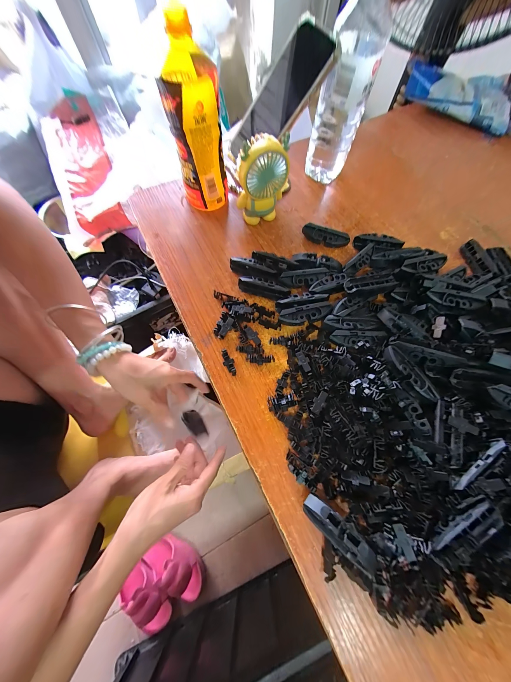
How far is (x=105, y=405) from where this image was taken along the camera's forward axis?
39.7 cm

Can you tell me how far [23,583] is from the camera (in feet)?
0.549

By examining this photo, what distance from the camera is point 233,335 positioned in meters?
0.298

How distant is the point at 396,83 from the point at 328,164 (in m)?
0.434

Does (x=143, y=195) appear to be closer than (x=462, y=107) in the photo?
Yes

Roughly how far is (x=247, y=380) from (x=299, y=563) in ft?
0.599

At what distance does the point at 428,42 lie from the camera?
45.1 cm

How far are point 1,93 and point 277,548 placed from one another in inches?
70.68

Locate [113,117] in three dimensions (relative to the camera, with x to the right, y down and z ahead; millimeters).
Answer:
(-443, -694, 702)

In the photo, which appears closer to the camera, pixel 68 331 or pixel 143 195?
pixel 68 331

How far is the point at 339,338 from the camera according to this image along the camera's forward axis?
28.3 cm

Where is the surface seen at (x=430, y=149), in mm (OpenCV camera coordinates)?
(358, -393, 463)

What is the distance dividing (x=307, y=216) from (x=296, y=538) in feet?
1.428

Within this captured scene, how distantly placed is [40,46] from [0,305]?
3.053 feet

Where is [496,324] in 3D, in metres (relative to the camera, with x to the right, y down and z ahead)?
(0.310, -0.021, 0.290)

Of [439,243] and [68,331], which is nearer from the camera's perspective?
[68,331]

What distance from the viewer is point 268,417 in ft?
0.861

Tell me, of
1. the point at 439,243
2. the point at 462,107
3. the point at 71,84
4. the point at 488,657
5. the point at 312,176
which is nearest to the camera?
the point at 488,657

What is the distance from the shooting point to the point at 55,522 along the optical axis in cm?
22.5

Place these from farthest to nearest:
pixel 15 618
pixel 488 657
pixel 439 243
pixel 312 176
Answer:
pixel 312 176 → pixel 439 243 → pixel 488 657 → pixel 15 618

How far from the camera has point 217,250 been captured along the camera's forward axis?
1.139ft

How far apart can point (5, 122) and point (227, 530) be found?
5.120ft

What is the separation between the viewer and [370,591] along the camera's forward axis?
20.1 cm
